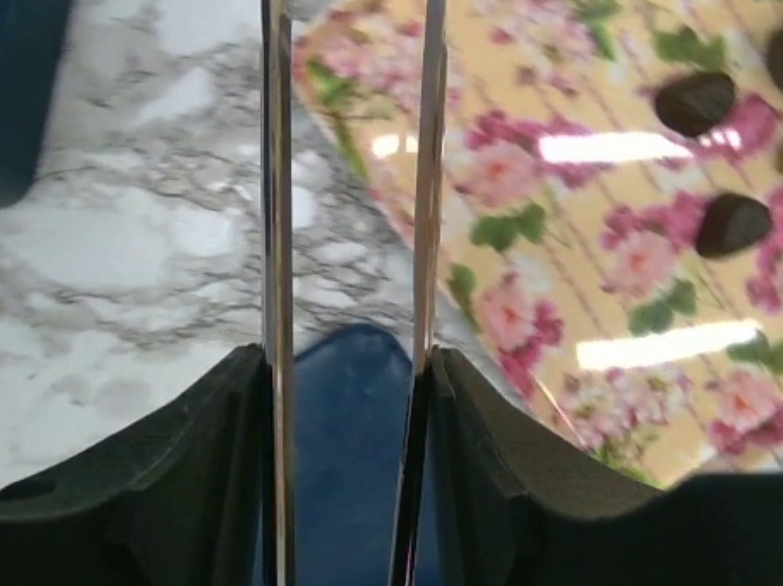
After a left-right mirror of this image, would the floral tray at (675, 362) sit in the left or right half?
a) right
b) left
b
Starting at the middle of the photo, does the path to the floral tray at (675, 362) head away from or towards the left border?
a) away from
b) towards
a
